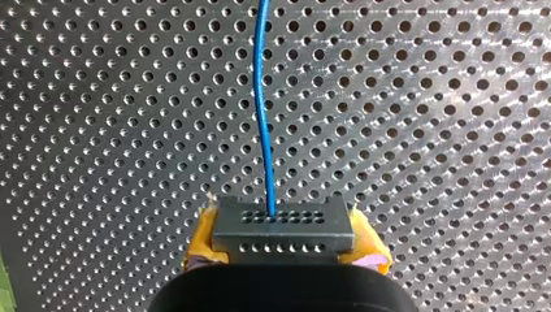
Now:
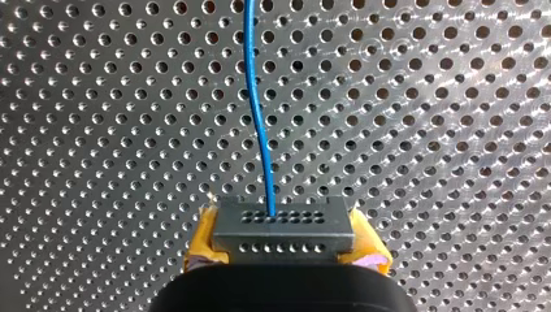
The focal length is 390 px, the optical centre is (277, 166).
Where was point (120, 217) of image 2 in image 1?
[127, 212]
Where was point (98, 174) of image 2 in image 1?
[109, 172]
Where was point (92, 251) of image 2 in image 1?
[101, 243]
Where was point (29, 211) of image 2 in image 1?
[44, 203]
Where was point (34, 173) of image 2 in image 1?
[50, 169]
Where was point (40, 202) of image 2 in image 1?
[55, 195]
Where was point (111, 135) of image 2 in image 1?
[122, 138]
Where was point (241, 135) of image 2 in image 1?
[240, 142]
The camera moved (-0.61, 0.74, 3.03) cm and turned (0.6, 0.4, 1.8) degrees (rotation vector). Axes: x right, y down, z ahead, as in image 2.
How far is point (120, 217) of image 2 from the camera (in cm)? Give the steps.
In image 1: (127, 212)
Lens distortion: small
With the camera's turn undone = (127, 212) rotated by (-0.6, -0.4, -1.8) degrees = (125, 221)
Disparity in x = 125 - 120 = 5 px, too small to triangulate
Estimated depth: about 35.5 cm
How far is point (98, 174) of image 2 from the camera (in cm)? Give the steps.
In image 1: (109, 172)
Lens distortion: small
With the camera's turn undone = (109, 172) rotated by (-0.6, -0.4, -1.8) degrees = (106, 181)
Disparity in x = 106 - 98 = 8 px, too small to triangulate
Estimated depth: about 33.9 cm
